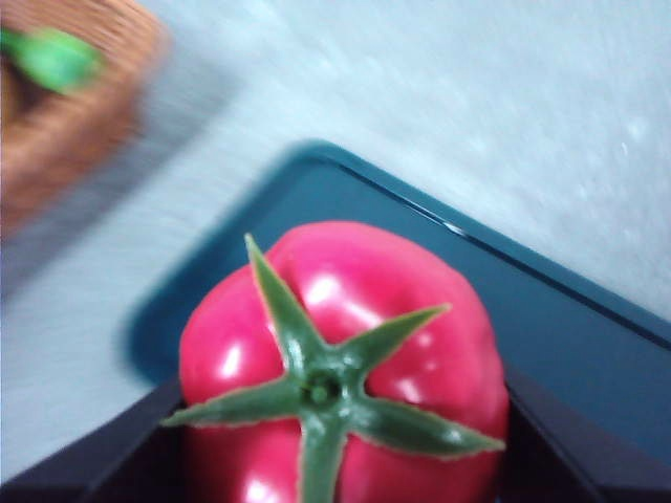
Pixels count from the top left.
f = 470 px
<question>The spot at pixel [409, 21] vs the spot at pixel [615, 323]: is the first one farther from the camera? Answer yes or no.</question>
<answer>yes</answer>
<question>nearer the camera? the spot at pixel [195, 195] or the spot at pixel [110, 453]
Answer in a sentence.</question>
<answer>Between the spot at pixel [110, 453] and the spot at pixel [195, 195], the nearer to the camera turns out to be the spot at pixel [110, 453].</answer>
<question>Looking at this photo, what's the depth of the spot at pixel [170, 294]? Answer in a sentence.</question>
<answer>Along the camera's viewing axis, the spot at pixel [170, 294] is 241 mm out.</answer>
